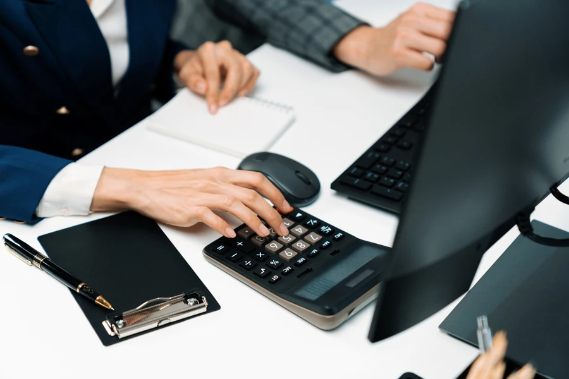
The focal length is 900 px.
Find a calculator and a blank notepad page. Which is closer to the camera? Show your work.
Calculator: at (306, 268), depth ≈ 86.7 cm
Blank notepad page: at (224, 125), depth ≈ 111.0 cm
Comparison: 86.7 < 111.0
Closer to the camera: calculator
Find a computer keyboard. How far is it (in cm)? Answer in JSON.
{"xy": [387, 163], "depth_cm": 100.5}
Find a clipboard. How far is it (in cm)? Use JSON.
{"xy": [129, 275], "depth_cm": 88.0}
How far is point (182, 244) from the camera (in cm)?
93.1
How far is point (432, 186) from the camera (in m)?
0.651
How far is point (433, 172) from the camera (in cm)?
64.6
